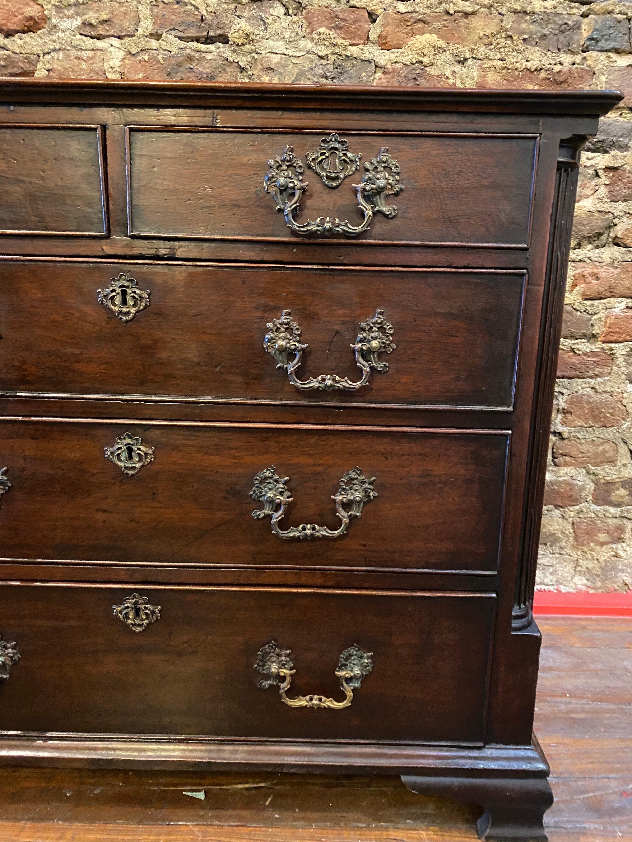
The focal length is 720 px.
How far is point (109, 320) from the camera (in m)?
0.84
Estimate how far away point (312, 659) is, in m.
0.91
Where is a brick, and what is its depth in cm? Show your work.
Location: (312, 70)
Edges: (253, 67), (374, 72)
Size in the image = √((374 − 253)² + (72 − 67)²) = 121 px
True size ≈ 20.0 cm
Distance from the camera = focal length × true size / size in the image = 720 × 20.0 / 121 = 119.0 cm
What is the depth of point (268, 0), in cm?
116.5
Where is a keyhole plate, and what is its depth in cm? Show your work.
Location: (333, 161)
Edges: (306, 152), (357, 168)
Size in the image = √((357 − 306)² + (168 − 152)²) = 53 px
True size ≈ 5.9 cm
Distance from the camera = focal length × true size / size in the image = 720 × 5.9 / 53 = 80.2 cm
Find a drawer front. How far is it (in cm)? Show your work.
Location: (244, 205)
Edges: (129, 182), (530, 189)
Size in the image = √((530 − 129)² + (189 − 182)²) = 401 px
True size ≈ 44.7 cm
Distance from the camera = focal length × true size / size in the image = 720 × 44.7 / 401 = 80.3 cm
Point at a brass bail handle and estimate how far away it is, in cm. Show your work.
Location: (333, 177)
Edges: (264, 185), (402, 185)
Size in the image = 402 − 264 = 138 px
True size ≈ 15.3 cm
Distance from the camera = focal length × true size / size in the image = 720 × 15.3 / 138 = 79.8 cm
